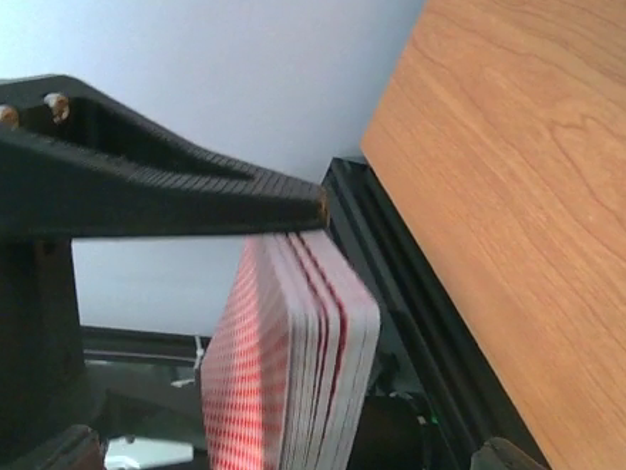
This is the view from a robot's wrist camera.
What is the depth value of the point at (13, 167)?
92 mm

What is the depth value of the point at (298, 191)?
111 mm

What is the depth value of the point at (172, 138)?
127 mm

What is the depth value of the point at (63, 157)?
94 mm

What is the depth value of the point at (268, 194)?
106 mm

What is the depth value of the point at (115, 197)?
97 mm

